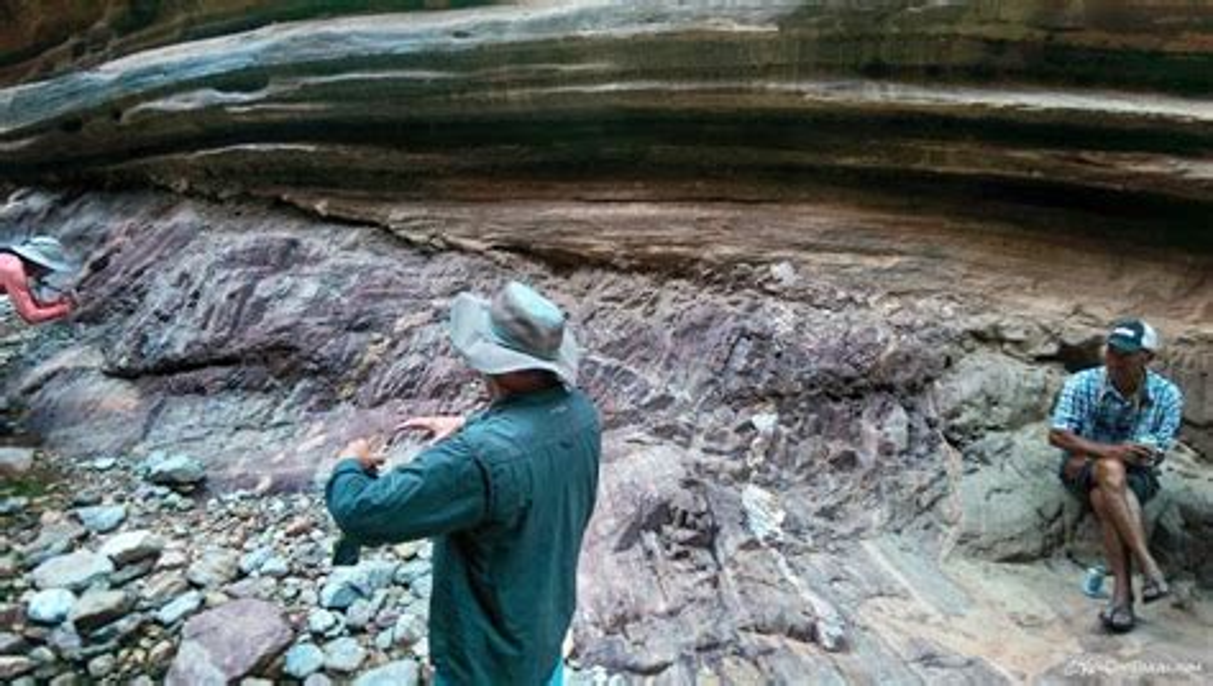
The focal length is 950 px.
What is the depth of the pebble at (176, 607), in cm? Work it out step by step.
Edge pixels: (157, 621), (201, 593)
Physical size ≈ 17.6 cm
Size in the image = √((201 - 157)² + (621 - 593)²) = 52 px
Depth = focal length · physical size / size in the image = 950 · 17.6 / 52 = 321.5 cm
